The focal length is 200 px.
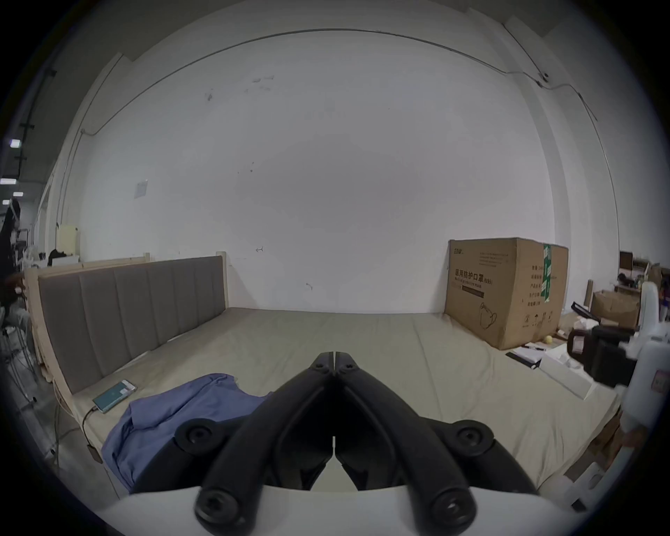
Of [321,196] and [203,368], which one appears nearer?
[203,368]

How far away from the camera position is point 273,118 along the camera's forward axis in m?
1.121

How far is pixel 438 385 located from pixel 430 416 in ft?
0.478

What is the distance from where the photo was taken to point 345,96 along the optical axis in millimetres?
1084

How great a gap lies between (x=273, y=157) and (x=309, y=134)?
29.0 centimetres

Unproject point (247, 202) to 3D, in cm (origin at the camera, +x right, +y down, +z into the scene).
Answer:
(-58.7, -43.9, 119.2)

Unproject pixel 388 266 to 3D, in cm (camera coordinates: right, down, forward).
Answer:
(33.3, -1.3, 120.9)

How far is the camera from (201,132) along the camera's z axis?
114.3 cm

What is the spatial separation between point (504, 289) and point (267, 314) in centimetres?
125.7

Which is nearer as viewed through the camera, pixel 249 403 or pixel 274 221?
pixel 249 403

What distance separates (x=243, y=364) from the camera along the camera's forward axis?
58.6 centimetres

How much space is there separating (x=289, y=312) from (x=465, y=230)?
50.84 inches

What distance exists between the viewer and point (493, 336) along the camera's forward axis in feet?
2.281

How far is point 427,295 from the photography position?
4.004 ft

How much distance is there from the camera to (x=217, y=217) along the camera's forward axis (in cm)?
120.6

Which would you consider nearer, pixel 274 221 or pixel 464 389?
pixel 464 389

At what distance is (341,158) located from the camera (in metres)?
1.143

